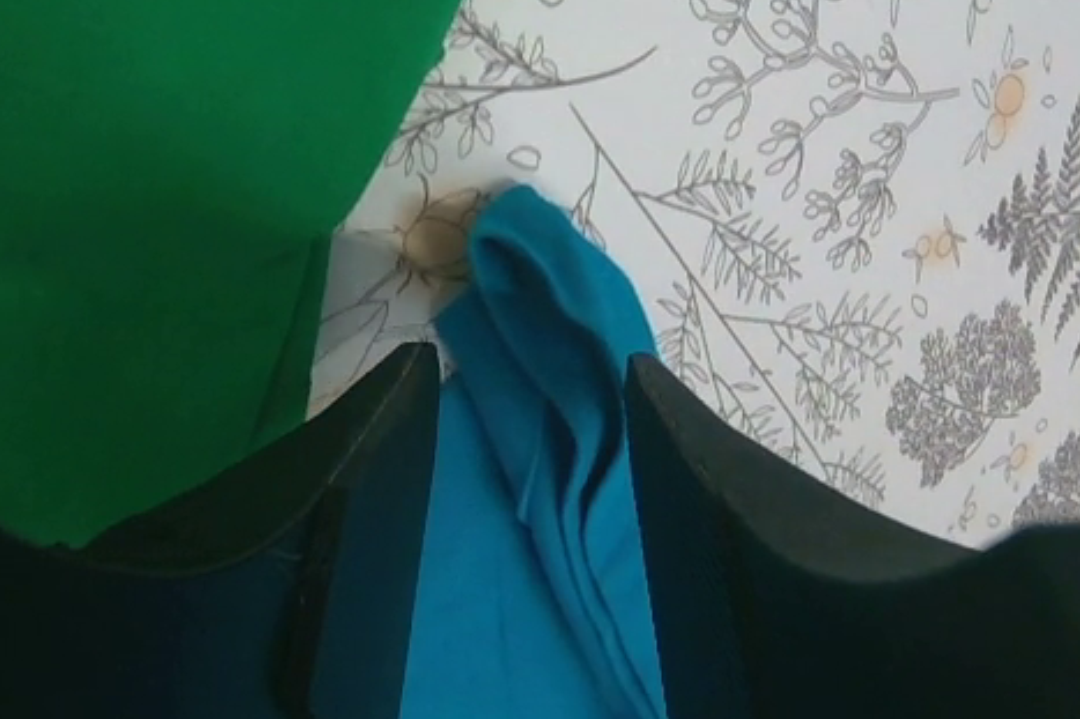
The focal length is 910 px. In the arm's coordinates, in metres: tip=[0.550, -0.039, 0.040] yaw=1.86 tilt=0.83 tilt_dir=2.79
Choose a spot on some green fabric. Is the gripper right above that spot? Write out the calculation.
Green fabric: pixel (114, 45)
Spot straight below the gripper: (472, 341)
Error right in the image: about -0.056 m
Error up in the image: about 0.052 m
Image right, in the arm's axes = (cos(yaw), sin(yaw)) = (cos(1.86), sin(1.86)) = (-0.285, 0.958)
Image up, in the arm's axes = (-sin(yaw), cos(yaw)) = (-0.958, -0.285)
Move = error right * image right + error up * image up = -0.056 * (-0.285, 0.958) + 0.052 * (-0.958, -0.285) = (-0.034, -0.068) m
New position = tip + move = (0.550, -0.039) + (-0.034, -0.068) = (0.516, -0.107) m
Length of the move = sqrt((-0.034)^2 + (-0.068)^2) = 0.076 m
Lined up (within 0.02 m)? 0.076 >= 0.02, so no
